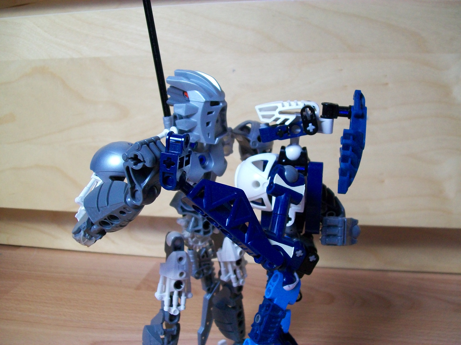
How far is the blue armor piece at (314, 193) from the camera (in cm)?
26.0
